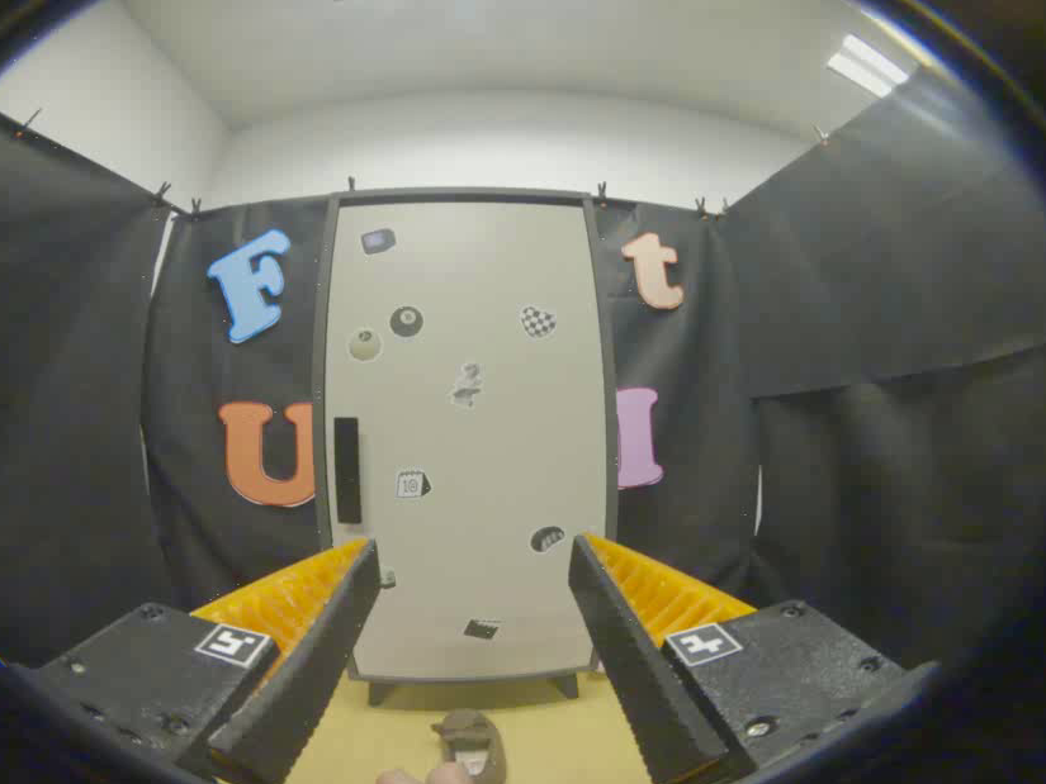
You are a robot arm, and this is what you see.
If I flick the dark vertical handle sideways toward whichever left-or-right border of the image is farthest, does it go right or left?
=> right
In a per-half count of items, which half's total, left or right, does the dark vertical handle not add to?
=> right
